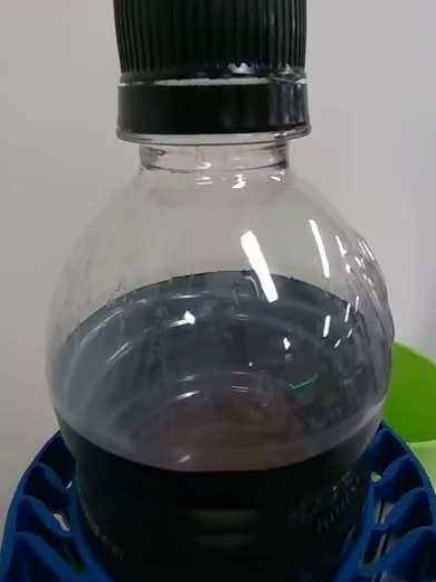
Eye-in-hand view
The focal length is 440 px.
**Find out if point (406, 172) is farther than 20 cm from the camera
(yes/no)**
yes

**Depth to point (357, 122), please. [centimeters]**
40.1 cm

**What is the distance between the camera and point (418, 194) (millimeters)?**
559 mm

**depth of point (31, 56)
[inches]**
7.8 in

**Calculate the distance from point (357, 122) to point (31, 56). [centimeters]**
30.2 cm

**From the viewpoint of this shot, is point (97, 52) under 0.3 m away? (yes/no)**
yes

